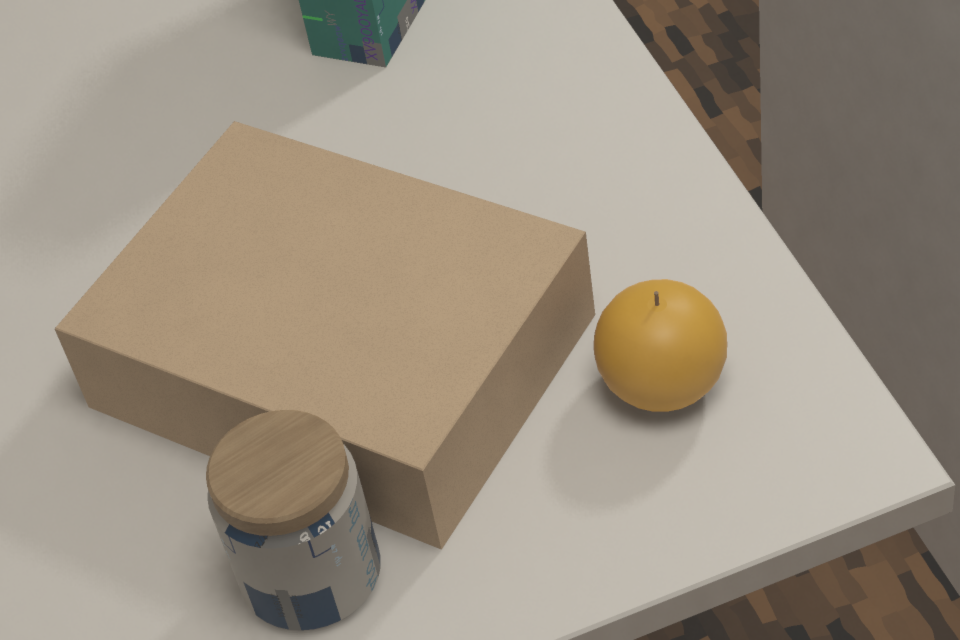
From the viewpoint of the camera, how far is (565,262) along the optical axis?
113.8 centimetres

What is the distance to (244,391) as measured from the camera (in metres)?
1.10

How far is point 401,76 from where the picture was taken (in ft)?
4.53

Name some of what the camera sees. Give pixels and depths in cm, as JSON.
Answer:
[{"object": "jar", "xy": [293, 519], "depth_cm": 100.3}]

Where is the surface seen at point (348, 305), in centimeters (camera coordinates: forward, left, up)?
(113.4, 7.8, 0.9)

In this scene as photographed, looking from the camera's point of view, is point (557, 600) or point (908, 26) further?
point (908, 26)

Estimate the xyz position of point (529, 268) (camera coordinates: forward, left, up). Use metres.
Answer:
(1.136, -0.029, 0.030)

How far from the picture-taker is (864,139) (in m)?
1.90

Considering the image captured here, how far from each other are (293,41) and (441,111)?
14.4 cm

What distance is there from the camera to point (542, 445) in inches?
45.12

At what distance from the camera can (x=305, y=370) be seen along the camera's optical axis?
1105mm

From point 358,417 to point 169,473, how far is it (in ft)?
0.51

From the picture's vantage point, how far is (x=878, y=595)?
211.2cm

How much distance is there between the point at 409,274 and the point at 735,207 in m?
0.24

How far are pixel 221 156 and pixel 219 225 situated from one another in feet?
0.20

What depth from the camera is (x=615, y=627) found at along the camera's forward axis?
3.501 ft

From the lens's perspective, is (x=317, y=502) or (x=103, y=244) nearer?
(x=317, y=502)

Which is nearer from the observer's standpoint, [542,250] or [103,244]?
[542,250]
